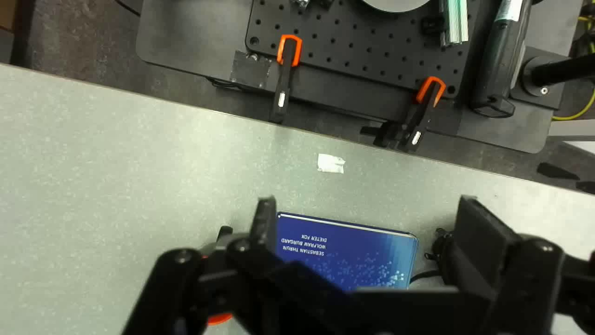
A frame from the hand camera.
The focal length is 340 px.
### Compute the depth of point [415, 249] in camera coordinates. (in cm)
about 49.9 cm

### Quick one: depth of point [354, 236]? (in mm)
about 484 mm

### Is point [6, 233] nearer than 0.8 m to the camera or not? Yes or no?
yes

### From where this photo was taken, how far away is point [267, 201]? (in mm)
about 152 mm

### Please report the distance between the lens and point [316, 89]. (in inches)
about 19.6 in

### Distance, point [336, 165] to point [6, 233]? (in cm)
about 47.5 cm

